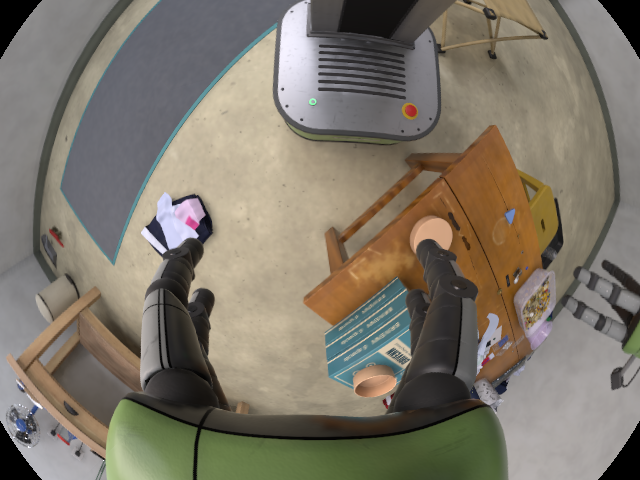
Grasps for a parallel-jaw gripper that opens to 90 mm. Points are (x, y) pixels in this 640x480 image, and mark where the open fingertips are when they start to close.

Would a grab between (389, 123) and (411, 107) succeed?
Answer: No

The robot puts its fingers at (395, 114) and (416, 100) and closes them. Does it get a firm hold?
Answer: No

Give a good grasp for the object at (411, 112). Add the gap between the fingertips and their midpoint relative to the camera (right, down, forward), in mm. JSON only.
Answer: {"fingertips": [[405, 101], [416, 120]], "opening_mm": 57, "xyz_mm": [238, -338, 478]}

